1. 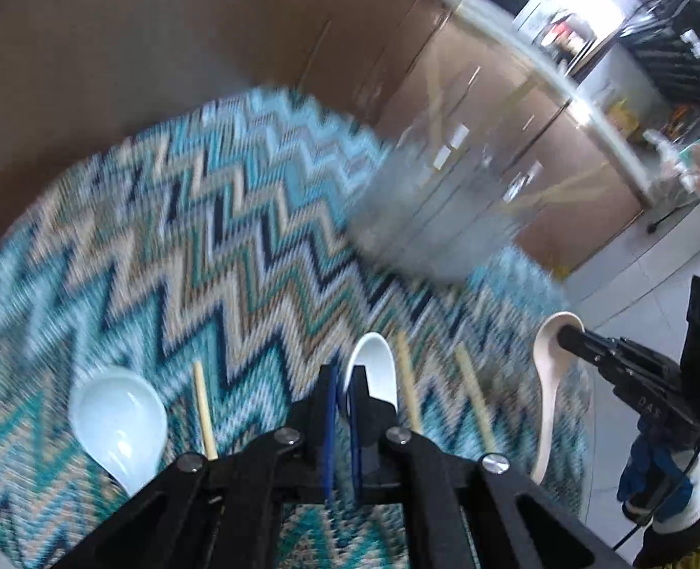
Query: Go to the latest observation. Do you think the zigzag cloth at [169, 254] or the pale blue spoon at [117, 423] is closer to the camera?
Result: The pale blue spoon
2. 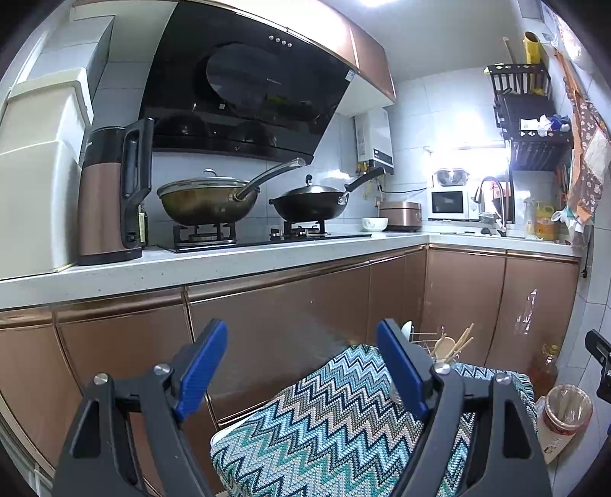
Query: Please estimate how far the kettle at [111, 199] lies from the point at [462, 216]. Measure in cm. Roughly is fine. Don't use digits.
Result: One hundred eighty-one centimetres
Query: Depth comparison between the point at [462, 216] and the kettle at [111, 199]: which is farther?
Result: The point at [462, 216]
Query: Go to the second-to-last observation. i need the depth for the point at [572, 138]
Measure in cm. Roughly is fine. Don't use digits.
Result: Seventy-one centimetres
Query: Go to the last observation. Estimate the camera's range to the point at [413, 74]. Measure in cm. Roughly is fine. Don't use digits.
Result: One hundred thirty-six centimetres
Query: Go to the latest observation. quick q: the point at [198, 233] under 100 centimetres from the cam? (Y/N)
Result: Y
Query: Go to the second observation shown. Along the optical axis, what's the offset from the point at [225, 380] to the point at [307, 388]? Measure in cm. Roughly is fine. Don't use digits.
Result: Nine centimetres
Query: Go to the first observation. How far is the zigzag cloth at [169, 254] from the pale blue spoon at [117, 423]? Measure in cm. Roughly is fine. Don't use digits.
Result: Eleven centimetres
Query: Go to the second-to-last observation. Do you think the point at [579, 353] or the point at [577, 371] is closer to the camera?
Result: The point at [579, 353]
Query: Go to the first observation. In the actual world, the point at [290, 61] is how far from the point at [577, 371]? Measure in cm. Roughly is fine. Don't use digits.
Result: Fifty-nine centimetres
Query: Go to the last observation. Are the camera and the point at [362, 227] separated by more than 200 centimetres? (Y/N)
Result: N
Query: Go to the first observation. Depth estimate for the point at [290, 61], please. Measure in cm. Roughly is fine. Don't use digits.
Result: Thirty-six centimetres
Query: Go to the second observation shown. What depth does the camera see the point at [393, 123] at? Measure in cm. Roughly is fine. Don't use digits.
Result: One hundred sixty-seven centimetres
